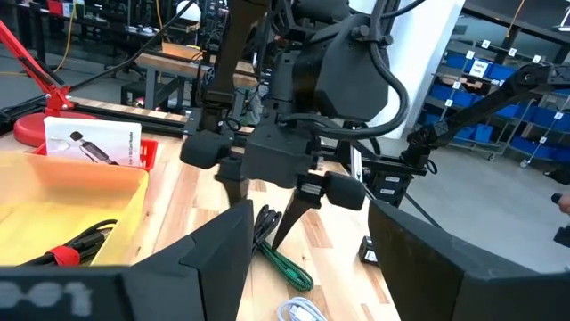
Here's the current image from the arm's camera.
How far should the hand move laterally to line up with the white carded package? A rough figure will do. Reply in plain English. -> Approximately 0.28 metres left.
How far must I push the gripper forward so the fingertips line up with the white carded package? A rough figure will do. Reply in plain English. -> 0.31 metres or so.
